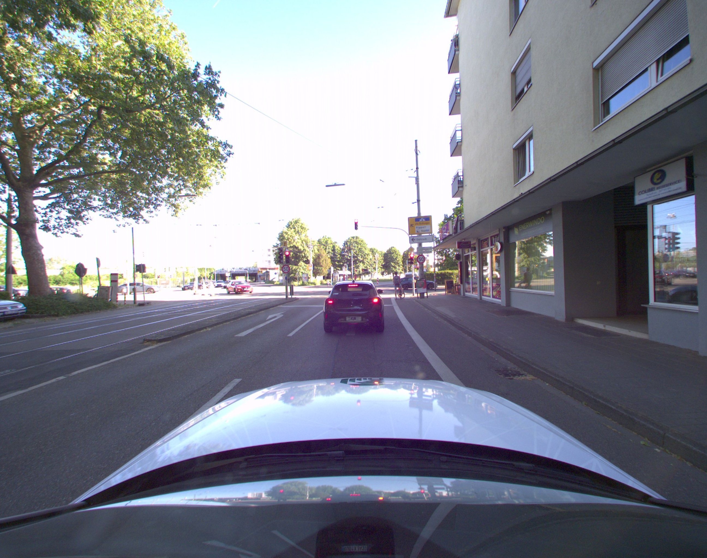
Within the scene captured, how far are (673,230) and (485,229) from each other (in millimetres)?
6736

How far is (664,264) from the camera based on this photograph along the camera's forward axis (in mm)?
4682

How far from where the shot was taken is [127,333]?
7.71 metres

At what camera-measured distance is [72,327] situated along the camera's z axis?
9.18 metres

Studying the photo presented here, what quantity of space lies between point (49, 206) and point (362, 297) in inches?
934

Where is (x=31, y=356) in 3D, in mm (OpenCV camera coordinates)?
(-6672, 1596, 5394)

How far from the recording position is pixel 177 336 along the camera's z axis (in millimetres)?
6841

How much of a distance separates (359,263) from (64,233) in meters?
62.2

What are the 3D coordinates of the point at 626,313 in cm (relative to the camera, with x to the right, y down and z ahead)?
(718, 95, 709)

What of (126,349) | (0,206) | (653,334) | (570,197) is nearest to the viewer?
(653,334)

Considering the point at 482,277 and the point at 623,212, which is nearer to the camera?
the point at 623,212

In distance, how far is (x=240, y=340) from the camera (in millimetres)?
6545

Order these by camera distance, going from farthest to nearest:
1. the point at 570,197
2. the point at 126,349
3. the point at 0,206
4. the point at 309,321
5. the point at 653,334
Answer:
the point at 0,206, the point at 309,321, the point at 570,197, the point at 126,349, the point at 653,334

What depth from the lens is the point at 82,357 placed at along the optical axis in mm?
5272

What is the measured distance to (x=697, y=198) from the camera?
3.99m

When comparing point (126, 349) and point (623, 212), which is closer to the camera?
point (126, 349)

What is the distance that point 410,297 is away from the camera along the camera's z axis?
19770mm

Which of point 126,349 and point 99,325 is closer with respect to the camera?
point 126,349

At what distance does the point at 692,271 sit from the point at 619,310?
3647 millimetres

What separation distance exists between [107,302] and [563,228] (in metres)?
22.7

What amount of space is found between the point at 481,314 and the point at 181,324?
401 inches

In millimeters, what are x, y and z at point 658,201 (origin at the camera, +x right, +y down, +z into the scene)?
(5358, -1342, 4720)

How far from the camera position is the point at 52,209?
16.9 m
